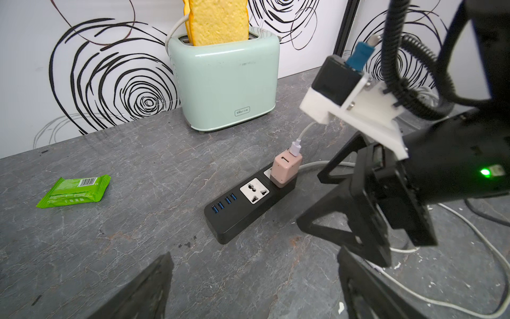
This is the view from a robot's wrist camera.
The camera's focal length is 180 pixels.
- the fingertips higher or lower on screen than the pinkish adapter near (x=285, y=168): lower
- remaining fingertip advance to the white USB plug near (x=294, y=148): 6.7 inches
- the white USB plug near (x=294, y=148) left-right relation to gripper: right
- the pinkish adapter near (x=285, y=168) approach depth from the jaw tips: 6.1 inches
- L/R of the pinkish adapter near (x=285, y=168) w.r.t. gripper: right
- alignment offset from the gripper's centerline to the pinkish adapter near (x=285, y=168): 1.8 inches right, 1.3 inches down
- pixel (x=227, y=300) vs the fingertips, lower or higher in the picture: lower
